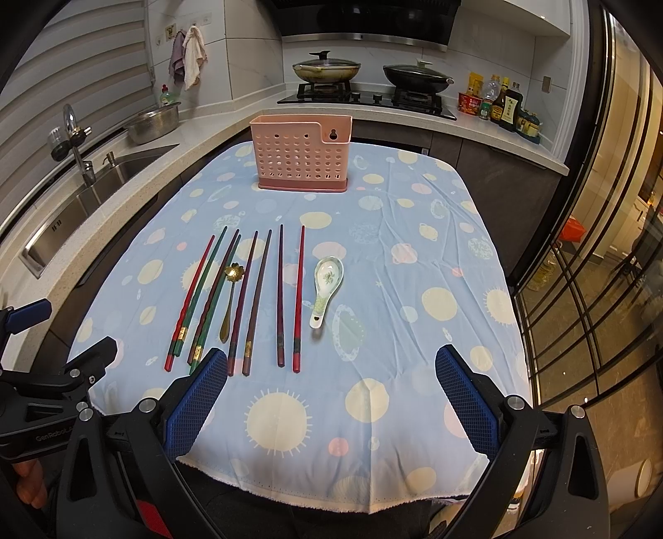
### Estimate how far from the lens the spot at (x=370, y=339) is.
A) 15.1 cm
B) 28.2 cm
B

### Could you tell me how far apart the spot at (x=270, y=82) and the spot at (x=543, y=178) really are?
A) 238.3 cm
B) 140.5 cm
B

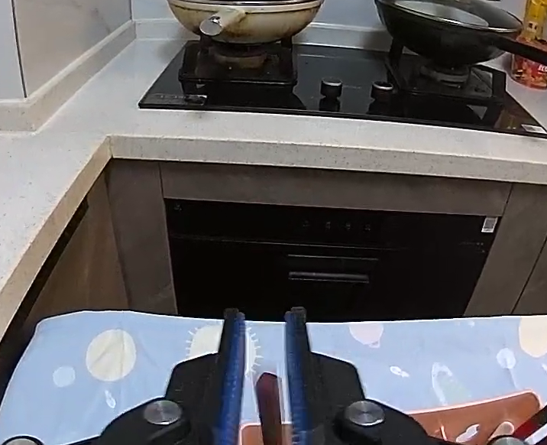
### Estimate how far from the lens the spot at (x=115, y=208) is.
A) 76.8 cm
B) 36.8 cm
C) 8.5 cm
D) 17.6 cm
A

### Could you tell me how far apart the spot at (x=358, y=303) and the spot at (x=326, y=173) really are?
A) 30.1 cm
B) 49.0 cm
A

